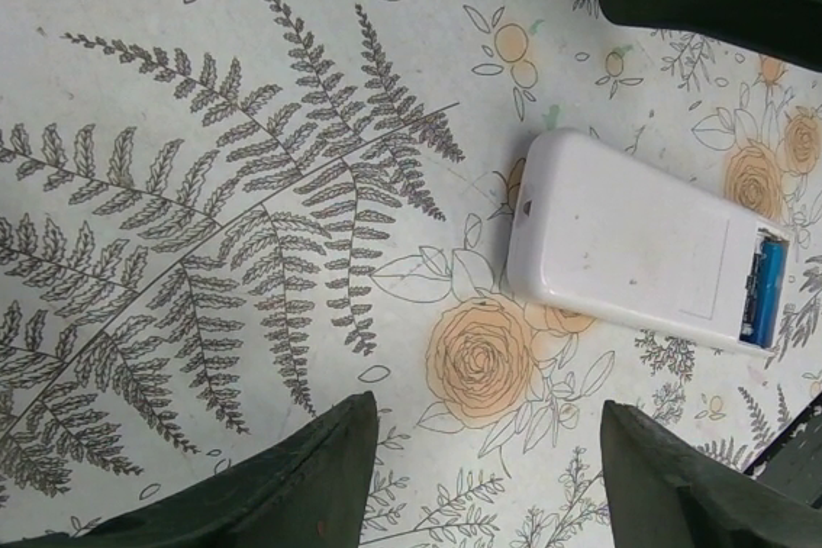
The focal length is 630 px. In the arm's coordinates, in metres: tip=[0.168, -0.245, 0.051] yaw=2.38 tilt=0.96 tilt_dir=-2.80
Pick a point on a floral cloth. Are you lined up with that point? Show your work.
Floral cloth: at (199, 213)
Going straight down, the gripper lands at: (412, 396)
Error right in the picture ≈ -0.058 m
Error up in the picture ≈ 0.049 m
Picture right, in the arm's axes = (cos(yaw), sin(yaw)) = (cos(2.38), sin(2.38)) = (-0.724, 0.690)
Picture up, in the arm's axes = (-sin(yaw), cos(yaw)) = (-0.690, -0.724)
Move = error right × picture right + error up × picture up = -0.058 × (-0.724, 0.690) + 0.049 × (-0.690, -0.724) = (0.008, -0.075) m
New position = tip + move = (0.168, -0.245) + (0.008, -0.075) = (0.176, -0.320) m
Distance to move = √(0.008² + (-0.075)²) = 0.075 m
Lined up (within 0.02 m)? 0.075 ≥ 0.02, so no
